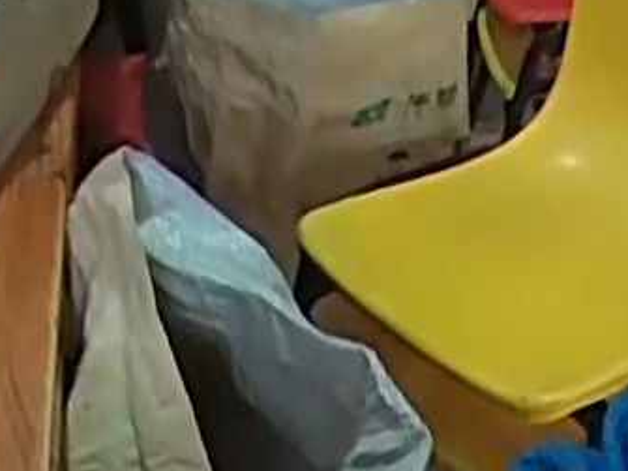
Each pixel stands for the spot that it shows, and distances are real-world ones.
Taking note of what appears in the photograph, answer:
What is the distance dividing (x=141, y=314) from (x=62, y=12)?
28.6 cm

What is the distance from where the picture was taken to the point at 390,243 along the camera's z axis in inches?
43.03

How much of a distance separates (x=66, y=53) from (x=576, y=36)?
45.7 centimetres

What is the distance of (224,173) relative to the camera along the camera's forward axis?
125.0 cm

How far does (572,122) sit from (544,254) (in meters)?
0.117

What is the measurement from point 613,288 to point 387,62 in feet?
1.019

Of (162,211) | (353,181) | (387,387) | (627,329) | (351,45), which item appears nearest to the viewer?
(387,387)

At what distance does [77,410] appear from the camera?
628mm

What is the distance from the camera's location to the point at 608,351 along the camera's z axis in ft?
3.552

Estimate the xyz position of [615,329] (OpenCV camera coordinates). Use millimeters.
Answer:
(247, 77, 1073)

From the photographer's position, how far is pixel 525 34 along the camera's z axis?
152.7cm

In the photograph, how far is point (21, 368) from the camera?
57.9 cm

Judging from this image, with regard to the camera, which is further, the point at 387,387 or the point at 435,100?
the point at 435,100

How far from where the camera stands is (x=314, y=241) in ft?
3.540

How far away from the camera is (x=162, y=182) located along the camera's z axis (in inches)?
26.23

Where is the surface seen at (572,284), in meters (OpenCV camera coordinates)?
(0.214, 0.040, 1.085)

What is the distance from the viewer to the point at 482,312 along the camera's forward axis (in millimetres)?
1094

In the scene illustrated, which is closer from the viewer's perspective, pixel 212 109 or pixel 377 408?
pixel 377 408

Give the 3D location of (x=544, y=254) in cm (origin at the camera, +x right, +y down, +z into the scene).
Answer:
(20.1, 1.7, 114.7)

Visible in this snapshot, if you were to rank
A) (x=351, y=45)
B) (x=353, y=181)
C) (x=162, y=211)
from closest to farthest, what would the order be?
(x=162, y=211), (x=351, y=45), (x=353, y=181)

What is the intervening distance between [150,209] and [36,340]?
0.101m

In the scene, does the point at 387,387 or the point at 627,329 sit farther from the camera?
the point at 627,329

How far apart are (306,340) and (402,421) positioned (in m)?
0.066
